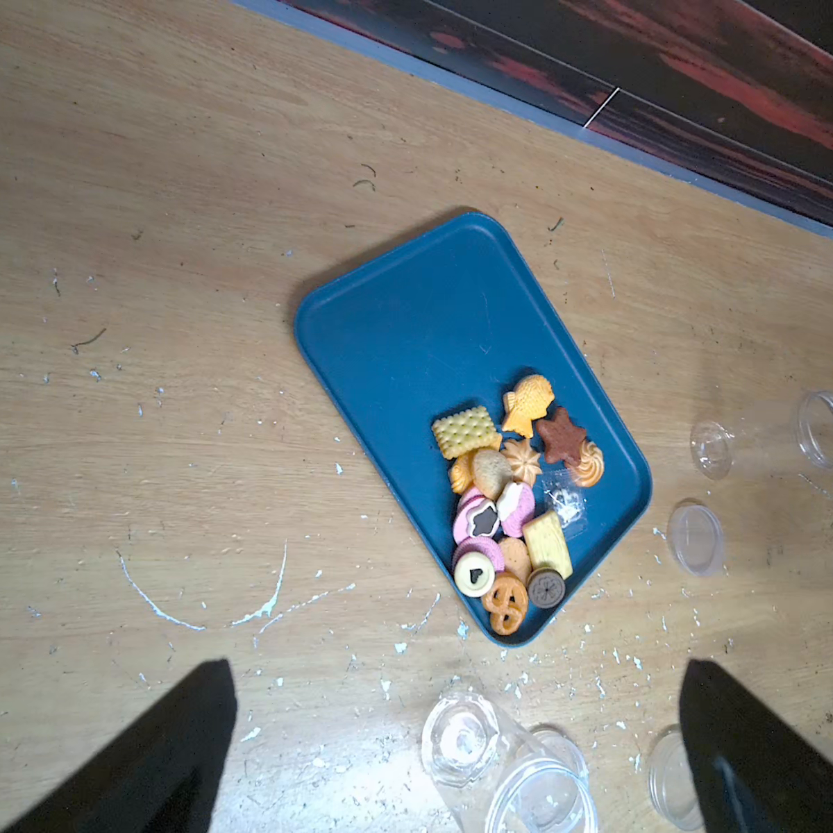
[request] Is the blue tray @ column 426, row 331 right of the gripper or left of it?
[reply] Left, I think.
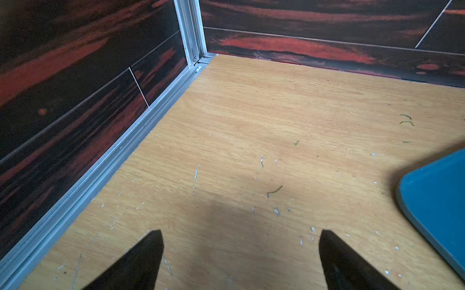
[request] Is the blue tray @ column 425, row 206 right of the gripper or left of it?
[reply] Right, I think.
